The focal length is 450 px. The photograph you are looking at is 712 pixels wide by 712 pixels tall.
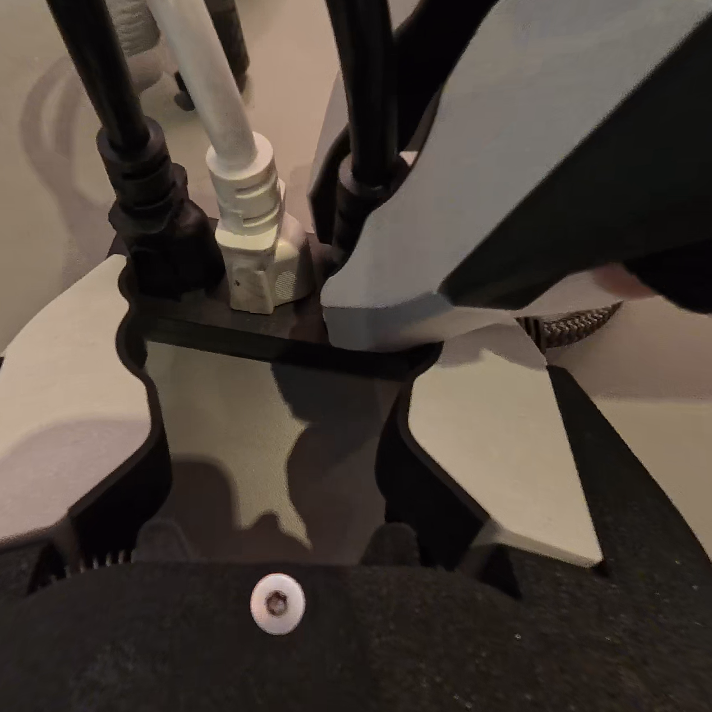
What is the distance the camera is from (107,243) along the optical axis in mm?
157

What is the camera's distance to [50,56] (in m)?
0.173

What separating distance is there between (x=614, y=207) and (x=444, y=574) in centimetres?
4.4

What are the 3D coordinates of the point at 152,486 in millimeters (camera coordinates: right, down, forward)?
(-33, 20, 72)

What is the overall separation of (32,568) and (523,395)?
0.261 feet

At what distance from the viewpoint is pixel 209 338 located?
0.140m

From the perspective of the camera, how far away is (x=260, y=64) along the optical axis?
0.188 m

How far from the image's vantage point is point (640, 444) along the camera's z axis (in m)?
0.170

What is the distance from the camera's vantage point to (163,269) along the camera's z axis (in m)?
0.115

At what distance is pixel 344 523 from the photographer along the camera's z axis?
14.9 cm

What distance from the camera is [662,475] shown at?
0.551 ft

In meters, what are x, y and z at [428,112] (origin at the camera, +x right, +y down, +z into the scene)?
(0.016, -0.057, 0.101)

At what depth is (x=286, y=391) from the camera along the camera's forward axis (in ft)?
0.509

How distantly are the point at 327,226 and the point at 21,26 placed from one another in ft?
0.674

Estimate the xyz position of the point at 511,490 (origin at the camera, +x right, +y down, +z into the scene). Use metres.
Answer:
(0.021, 0.018, 0.074)

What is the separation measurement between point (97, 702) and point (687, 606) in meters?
0.066
